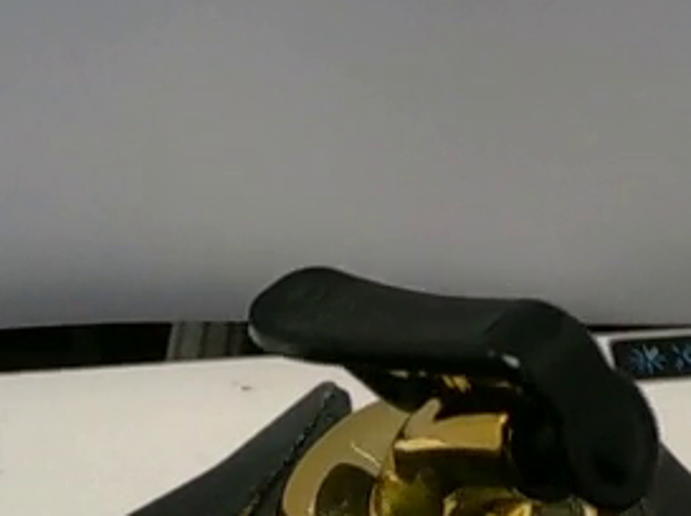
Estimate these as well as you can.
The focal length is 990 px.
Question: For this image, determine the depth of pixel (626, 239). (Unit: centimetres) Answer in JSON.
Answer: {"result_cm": 54.8}

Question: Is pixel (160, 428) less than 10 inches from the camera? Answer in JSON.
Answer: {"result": false}

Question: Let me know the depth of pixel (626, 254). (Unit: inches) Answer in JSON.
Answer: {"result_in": 21.9}

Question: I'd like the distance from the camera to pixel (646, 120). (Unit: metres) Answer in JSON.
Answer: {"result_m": 0.490}

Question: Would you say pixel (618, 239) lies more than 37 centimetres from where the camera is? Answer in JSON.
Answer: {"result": true}

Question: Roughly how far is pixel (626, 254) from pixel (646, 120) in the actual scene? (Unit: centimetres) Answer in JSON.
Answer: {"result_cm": 9.6}

